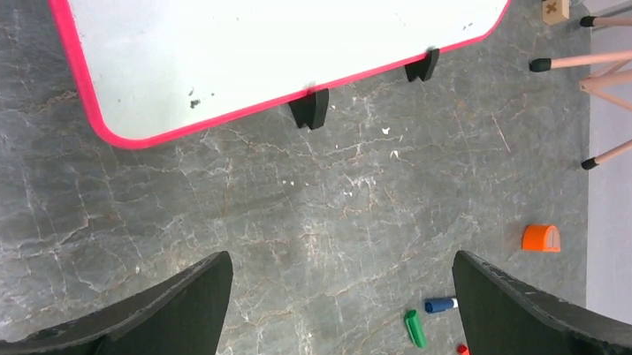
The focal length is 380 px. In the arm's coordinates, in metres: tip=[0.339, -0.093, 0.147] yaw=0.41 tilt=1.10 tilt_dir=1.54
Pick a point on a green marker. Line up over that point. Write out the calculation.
Green marker: pixel (412, 321)
Where the gripper would land: (210, 250)
Gap right in the image ≈ 0.205 m
Gap up in the image ≈ -0.078 m
Image right, in the arm's axes = (cos(yaw), sin(yaw)) = (cos(0.41), sin(0.41)) = (0.917, 0.399)
Image up, in the arm's axes = (-sin(yaw), cos(yaw)) = (-0.399, 0.917)
Move = gap right * image right + gap up * image up = 0.205 * (0.917, 0.399) + (-0.078) * (-0.399, 0.917) = (0.219, 0.010) m
Target = tip + move = (0.339, -0.093) + (0.219, 0.010) = (0.558, -0.083) m
Distance to move = sqrt(0.219^2 + 0.010^2) = 0.219 m
Lined up before the move (within 0.02 m)? 0.219 >= 0.02, so no
